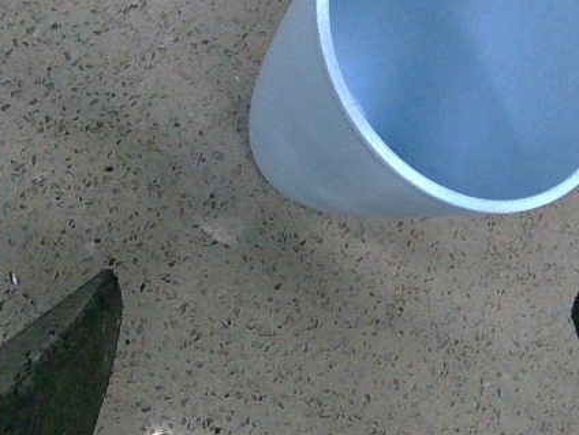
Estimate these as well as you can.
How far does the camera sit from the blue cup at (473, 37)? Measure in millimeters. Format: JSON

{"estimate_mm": 162}

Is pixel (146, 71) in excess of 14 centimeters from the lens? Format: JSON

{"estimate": true}

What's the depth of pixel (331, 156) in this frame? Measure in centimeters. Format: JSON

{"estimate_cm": 12.0}

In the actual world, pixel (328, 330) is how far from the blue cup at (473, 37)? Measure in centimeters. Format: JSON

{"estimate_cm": 11.5}

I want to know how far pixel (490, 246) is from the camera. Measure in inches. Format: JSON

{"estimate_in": 9.3}

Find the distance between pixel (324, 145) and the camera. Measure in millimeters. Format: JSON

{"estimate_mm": 119}

